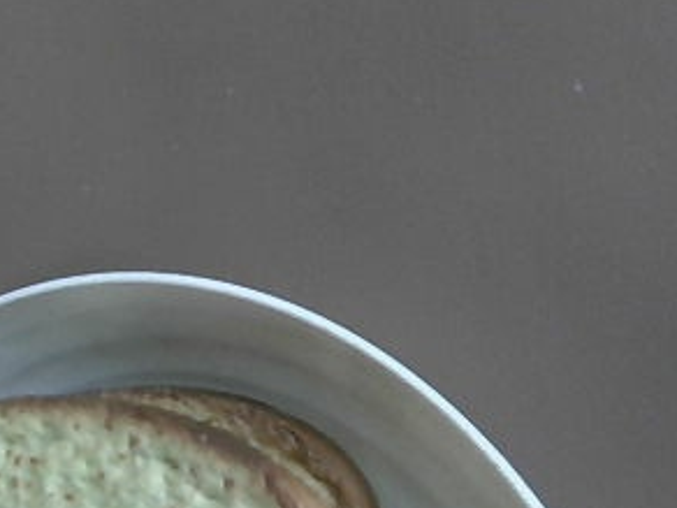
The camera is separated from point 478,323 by 20.9 cm.
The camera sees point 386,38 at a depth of 22.2 cm.
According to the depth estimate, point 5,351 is 22.3 cm from the camera.
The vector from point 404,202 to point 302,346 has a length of 3.8 cm.
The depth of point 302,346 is 19.8 cm.
